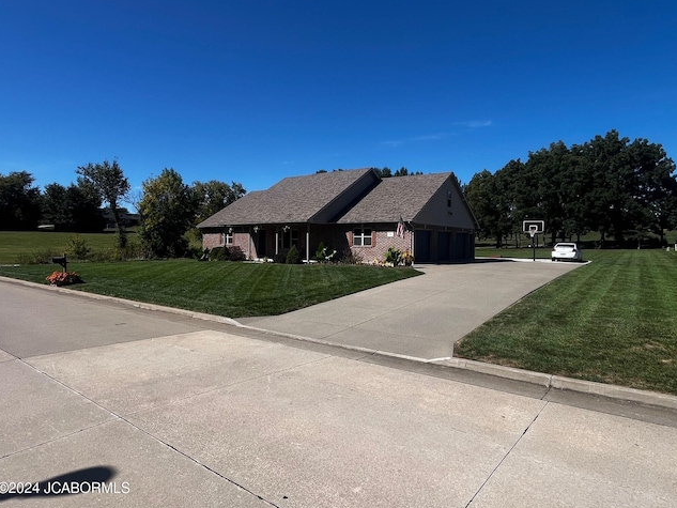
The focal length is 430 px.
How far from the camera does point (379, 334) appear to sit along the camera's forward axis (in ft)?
28.2

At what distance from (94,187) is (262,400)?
163 feet

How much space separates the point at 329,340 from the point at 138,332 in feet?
13.1

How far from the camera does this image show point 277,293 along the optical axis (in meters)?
13.5

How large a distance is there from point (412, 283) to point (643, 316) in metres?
7.86

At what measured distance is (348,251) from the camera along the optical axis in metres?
27.3

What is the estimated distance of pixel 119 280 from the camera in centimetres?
1783

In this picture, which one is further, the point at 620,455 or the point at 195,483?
the point at 620,455

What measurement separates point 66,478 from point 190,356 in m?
3.61

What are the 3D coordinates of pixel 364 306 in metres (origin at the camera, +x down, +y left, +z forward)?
(1.45, -0.71, 11.75)

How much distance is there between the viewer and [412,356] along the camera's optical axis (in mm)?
6995

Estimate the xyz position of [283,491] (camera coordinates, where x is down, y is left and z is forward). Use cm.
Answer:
(171, 39, 306)

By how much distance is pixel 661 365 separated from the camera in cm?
600

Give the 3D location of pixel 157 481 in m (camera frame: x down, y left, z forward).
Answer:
(1.69, 1.34, 3.15)

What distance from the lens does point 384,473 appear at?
3322 mm

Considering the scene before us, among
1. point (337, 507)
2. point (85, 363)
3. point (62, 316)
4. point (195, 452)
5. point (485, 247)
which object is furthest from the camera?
point (485, 247)

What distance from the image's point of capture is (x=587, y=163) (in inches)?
2394

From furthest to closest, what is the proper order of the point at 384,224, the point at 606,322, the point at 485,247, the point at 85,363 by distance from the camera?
the point at 485,247 → the point at 384,224 → the point at 606,322 → the point at 85,363

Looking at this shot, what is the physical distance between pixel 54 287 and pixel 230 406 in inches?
630

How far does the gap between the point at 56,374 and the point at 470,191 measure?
69306 millimetres

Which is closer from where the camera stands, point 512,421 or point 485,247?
point 512,421

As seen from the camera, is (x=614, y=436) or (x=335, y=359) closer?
(x=614, y=436)

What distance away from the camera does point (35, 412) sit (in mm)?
4412
